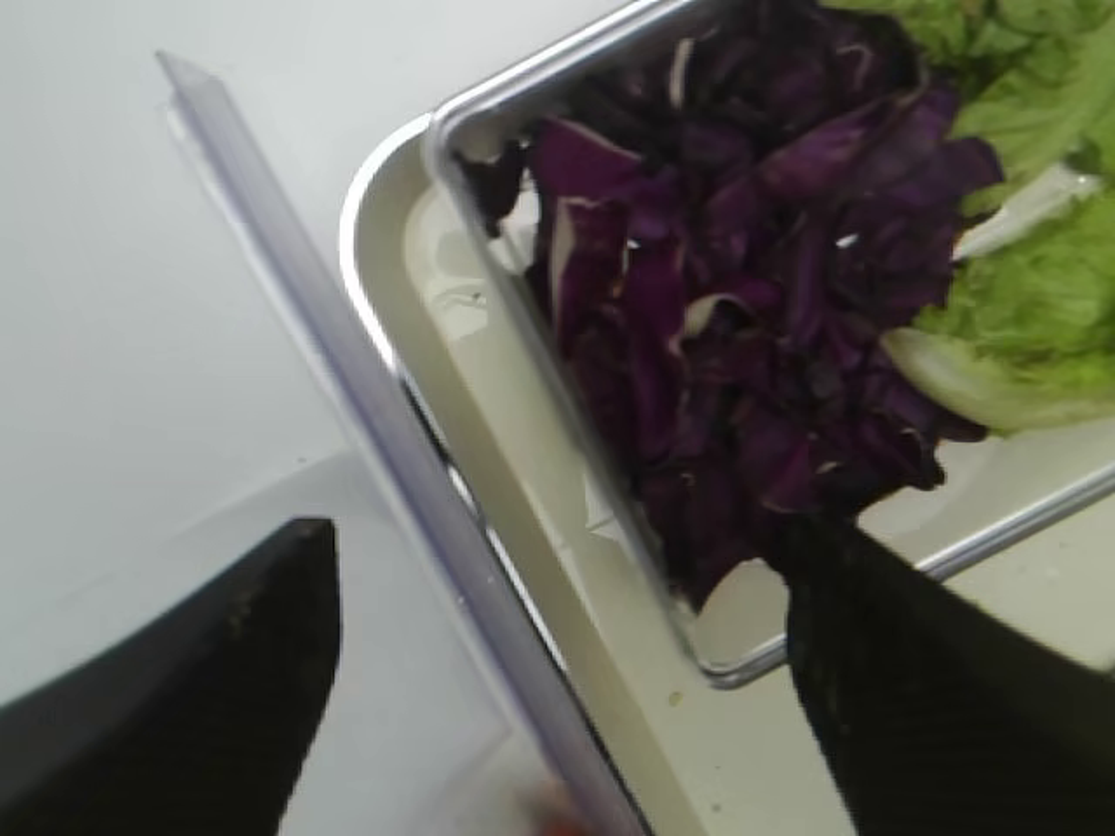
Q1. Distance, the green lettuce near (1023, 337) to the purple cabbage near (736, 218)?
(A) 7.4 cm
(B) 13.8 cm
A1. (A) 7.4 cm

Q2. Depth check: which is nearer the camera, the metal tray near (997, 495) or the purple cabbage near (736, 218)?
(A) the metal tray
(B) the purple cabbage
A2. (B) the purple cabbage

